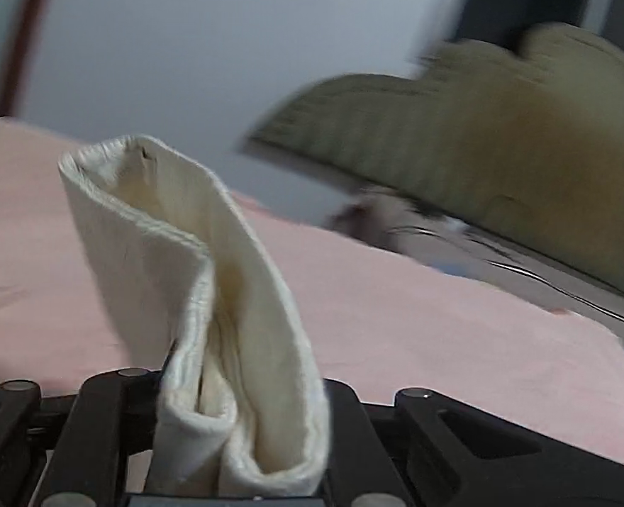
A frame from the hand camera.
Q: Could you check which is nearer to the camera, the surface at (378, 69) or the surface at (56, 367)?
A: Closer: the surface at (56, 367)
Q: How far into the scene is the surface at (90, 65), counting from the camera in m?
A: The depth is 1.42 m.
Q: What's the distance between the surface at (378, 69) and the surface at (359, 285) in m?
A: roughly 1.00 m
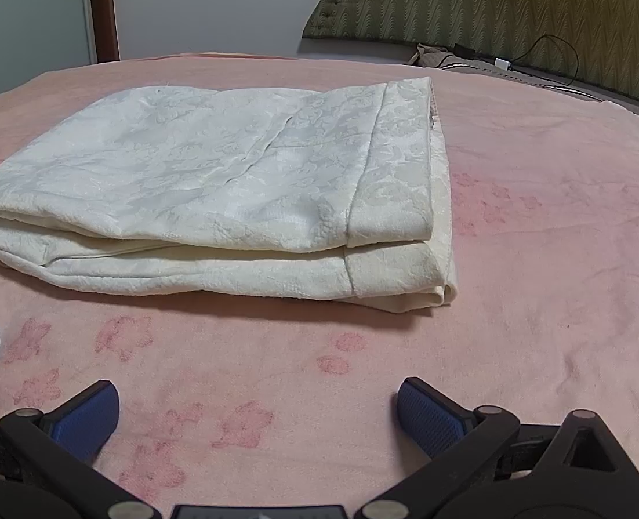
Q: Could you check which is nearer to the camera, the surface at (171, 343) or the surface at (67, 392)?
A: Closer: the surface at (67, 392)
Q: How far into the scene is the surface at (416, 446), counting from the camera in m?
A: The depth is 0.13 m.
Q: What's the distance between the surface at (64, 196) and the surface at (416, 446) in m?
A: roughly 0.19 m
